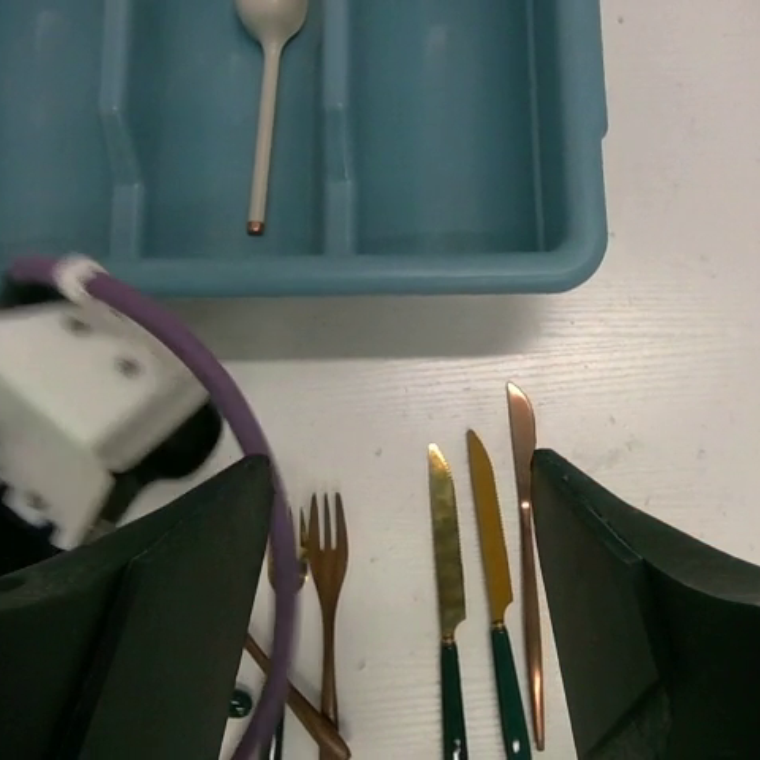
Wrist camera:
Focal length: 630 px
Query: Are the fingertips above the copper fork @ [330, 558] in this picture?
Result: Yes.
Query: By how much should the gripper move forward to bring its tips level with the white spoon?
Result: Approximately 34.1 cm.
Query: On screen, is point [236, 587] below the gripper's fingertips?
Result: Yes.
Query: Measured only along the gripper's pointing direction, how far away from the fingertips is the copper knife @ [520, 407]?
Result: Roughly 15.4 cm ahead of the tips.
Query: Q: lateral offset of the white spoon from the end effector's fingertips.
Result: That's 8.6 cm left.
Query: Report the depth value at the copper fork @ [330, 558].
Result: About 36.8 cm from the camera.
